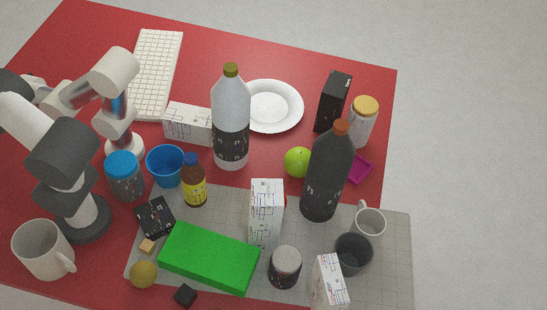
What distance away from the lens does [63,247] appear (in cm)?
92.9

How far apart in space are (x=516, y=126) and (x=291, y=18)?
1.397 meters

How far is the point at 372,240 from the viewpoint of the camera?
101.2cm

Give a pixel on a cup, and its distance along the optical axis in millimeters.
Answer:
[165, 165], 1136 millimeters

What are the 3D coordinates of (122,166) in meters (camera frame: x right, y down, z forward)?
(-0.329, 0.025, 1.008)

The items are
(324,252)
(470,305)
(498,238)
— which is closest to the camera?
(324,252)

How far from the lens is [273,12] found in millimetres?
2813

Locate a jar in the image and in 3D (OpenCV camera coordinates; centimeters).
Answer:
[362,119], at (21.7, -8.6, 112.6)

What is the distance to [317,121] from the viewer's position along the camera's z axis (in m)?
1.210

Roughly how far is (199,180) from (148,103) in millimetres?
360

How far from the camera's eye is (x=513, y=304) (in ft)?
6.028

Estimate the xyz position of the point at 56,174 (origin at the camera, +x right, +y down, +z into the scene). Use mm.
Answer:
(-365, 32, 775)

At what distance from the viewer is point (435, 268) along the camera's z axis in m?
1.905

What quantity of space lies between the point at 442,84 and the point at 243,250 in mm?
1947

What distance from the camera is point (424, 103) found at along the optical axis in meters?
2.452

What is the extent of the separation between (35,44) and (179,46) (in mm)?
425

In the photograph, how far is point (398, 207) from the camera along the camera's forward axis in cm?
206.3

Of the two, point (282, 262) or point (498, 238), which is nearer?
point (282, 262)

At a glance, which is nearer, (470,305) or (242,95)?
(242,95)

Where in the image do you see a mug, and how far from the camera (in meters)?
(39,243), 0.986 meters
